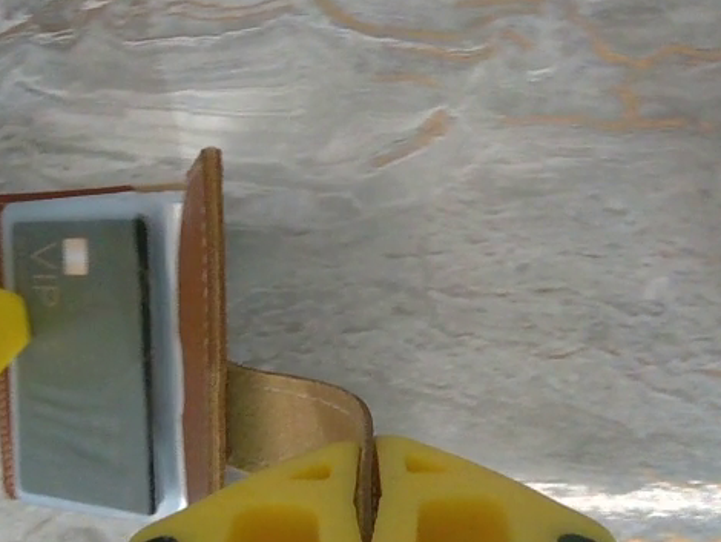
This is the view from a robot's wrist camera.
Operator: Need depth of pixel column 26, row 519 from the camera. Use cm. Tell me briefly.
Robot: Looking through the camera, pixel column 26, row 519 is about 21.6 centimetres away.
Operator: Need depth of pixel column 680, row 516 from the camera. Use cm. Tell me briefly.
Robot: Looking through the camera, pixel column 680, row 516 is about 14.5 centimetres away.
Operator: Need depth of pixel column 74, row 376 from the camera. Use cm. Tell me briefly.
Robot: Looking through the camera, pixel column 74, row 376 is about 17.8 centimetres away.
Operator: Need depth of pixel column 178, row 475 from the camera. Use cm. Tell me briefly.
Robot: Looking through the camera, pixel column 178, row 475 is about 16.6 centimetres away.
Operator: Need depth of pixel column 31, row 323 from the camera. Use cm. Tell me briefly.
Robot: Looking through the camera, pixel column 31, row 323 is about 18.3 centimetres away.
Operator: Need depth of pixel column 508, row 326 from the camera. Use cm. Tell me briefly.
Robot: Looking through the camera, pixel column 508, row 326 is about 15.4 centimetres away.
